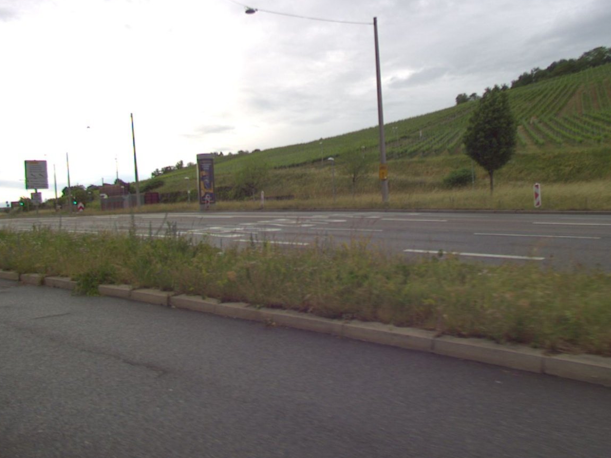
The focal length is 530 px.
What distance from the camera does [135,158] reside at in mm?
61999

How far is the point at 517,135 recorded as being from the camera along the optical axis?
35.7 m

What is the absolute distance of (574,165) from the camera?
171 ft

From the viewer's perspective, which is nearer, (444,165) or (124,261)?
(124,261)

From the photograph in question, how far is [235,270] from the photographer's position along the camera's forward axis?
27.2 feet

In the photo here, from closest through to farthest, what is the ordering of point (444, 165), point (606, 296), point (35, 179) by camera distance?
1. point (606, 296)
2. point (35, 179)
3. point (444, 165)

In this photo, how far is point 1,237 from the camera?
1589 centimetres

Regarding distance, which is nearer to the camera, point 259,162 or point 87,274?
point 87,274

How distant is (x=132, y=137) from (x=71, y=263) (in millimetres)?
54269

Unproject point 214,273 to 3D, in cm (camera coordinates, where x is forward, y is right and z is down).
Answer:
(819, -141, 66)

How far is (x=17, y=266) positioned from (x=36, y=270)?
0.38 metres

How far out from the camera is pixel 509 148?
3509cm

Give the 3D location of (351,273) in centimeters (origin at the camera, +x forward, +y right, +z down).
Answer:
(776, 68, 62)

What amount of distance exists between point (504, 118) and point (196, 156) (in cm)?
2501

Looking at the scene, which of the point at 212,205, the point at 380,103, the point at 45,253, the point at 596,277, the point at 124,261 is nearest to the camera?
the point at 596,277

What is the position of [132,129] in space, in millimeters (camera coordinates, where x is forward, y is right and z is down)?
(61566, -20435, -11498)

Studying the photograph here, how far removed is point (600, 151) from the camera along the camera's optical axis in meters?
52.9

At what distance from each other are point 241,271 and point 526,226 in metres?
10.8

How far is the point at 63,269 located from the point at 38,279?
0.48 metres

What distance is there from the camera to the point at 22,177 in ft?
169

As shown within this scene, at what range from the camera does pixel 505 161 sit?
1396 inches

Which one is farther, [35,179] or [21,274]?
[35,179]

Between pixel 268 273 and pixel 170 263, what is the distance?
8.05 ft
